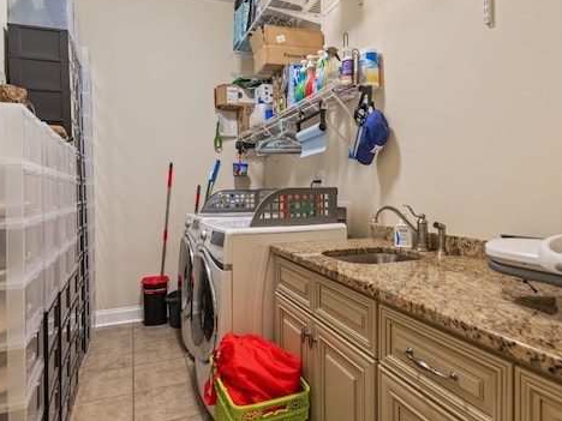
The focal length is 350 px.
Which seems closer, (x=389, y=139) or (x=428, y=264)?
(x=428, y=264)

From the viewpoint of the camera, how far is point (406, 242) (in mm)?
1569

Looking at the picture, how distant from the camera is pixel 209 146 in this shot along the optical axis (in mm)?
3438

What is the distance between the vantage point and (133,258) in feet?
10.5

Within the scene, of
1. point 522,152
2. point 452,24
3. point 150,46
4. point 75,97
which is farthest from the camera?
point 150,46

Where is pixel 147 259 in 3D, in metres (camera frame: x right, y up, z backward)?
(-1.27, -0.46, -3.26)

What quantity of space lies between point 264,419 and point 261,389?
96mm

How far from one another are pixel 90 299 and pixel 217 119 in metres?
1.98

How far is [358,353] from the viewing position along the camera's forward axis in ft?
3.46

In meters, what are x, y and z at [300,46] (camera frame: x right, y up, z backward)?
(0.14, 1.21, -2.53)

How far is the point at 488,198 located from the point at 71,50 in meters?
2.48

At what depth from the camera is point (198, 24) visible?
10.9 ft

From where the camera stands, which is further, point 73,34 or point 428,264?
point 73,34

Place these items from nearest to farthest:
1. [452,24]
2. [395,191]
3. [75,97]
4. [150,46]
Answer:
[452,24] < [395,191] < [75,97] < [150,46]

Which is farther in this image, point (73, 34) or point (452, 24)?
point (73, 34)

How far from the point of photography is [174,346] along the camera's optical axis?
8.87 ft

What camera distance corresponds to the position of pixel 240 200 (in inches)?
118

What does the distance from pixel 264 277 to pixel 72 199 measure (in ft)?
4.12

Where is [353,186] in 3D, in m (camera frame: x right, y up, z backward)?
(0.44, 0.15, -2.12)

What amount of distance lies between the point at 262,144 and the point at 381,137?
1276 millimetres

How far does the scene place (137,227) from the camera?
3.22 meters

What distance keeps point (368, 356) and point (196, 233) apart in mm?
1522

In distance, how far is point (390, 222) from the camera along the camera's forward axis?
1826mm
